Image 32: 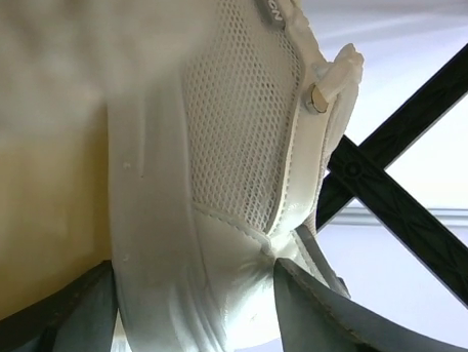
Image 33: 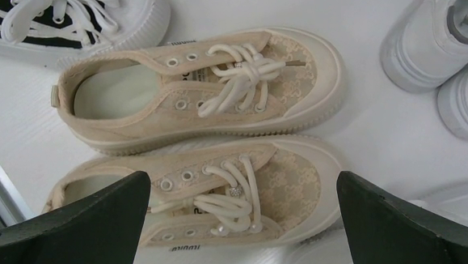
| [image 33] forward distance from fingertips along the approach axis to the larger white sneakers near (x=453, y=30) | 139 millimeters. |
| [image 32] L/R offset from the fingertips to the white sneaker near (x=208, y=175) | 4 millimeters to the right. |
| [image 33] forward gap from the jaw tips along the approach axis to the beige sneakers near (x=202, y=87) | 97 millimeters. |
